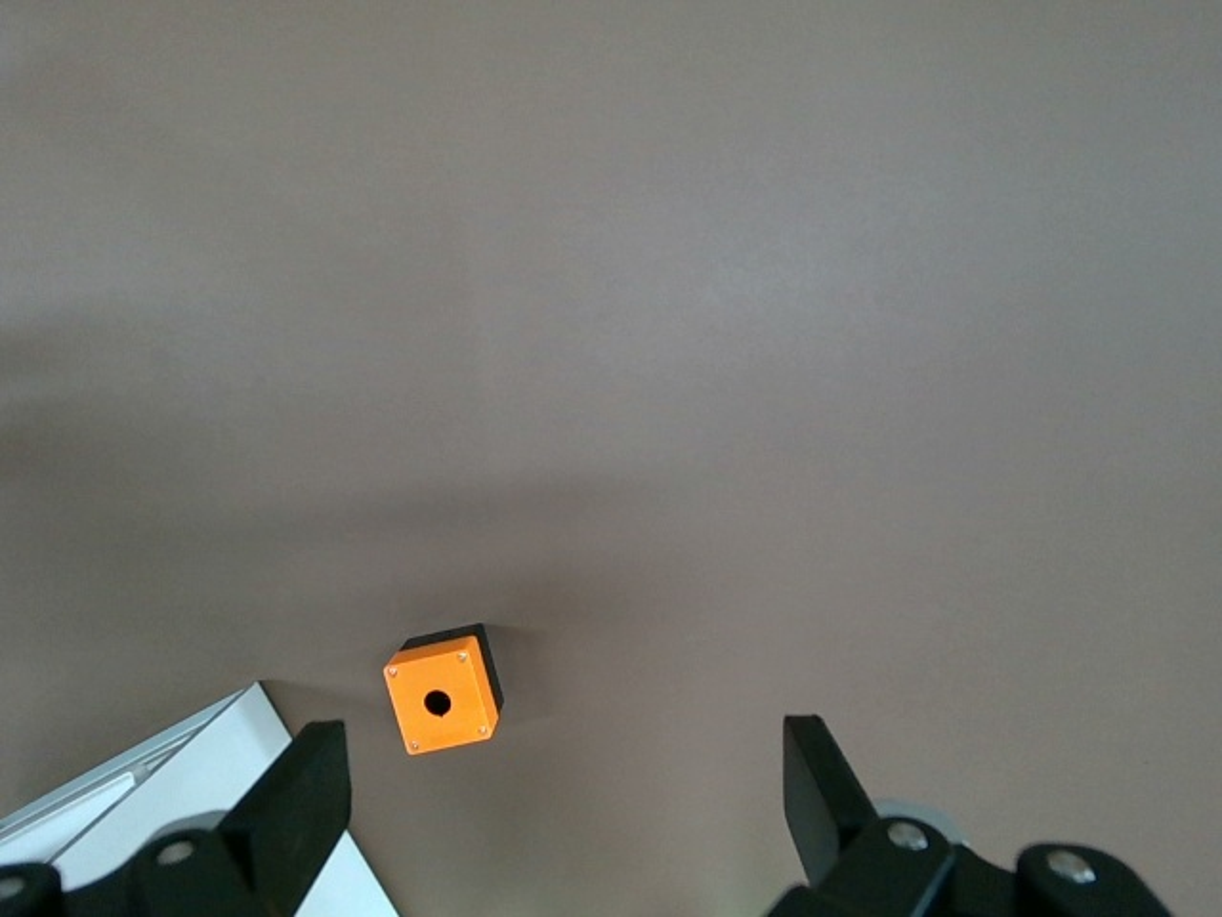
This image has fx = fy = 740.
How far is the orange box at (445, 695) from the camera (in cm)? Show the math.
Real span ≈ 9.5 cm
Edges: (430, 634), (458, 745)
Span in the image = √((458 - 430)² + (745 - 634)²) = 114 px
Distance from the camera = focal length · real span / span in the image = 740 · 9.5 / 114 = 61.7 cm
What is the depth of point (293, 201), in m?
0.603
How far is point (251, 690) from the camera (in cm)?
64.0
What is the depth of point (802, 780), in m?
0.135
